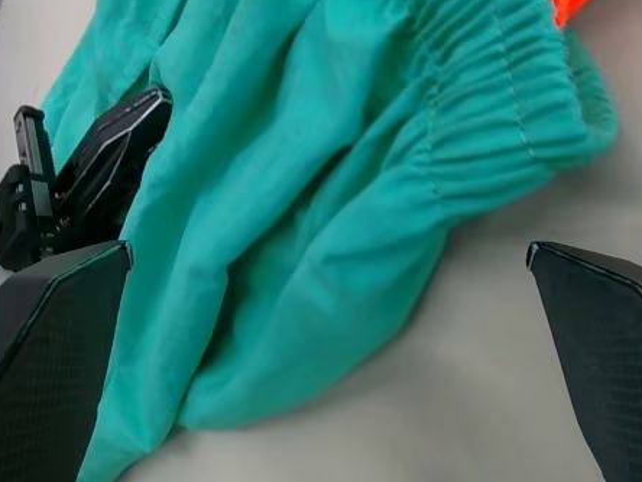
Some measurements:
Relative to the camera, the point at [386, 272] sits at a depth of 11.1 centimetres.
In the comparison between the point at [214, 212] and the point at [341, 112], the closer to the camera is the point at [341, 112].
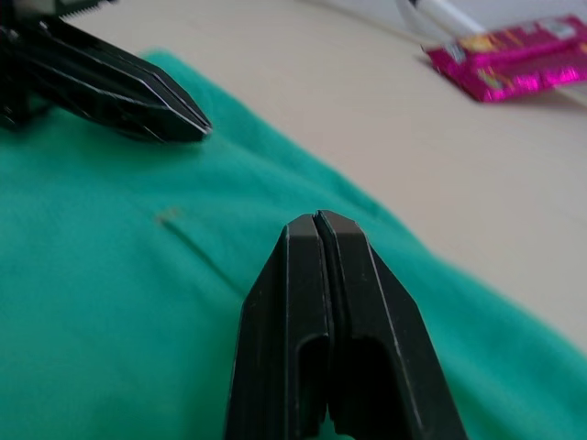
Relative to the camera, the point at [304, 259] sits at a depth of 6.8 centimetres.
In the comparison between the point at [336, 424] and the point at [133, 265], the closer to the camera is the point at [336, 424].
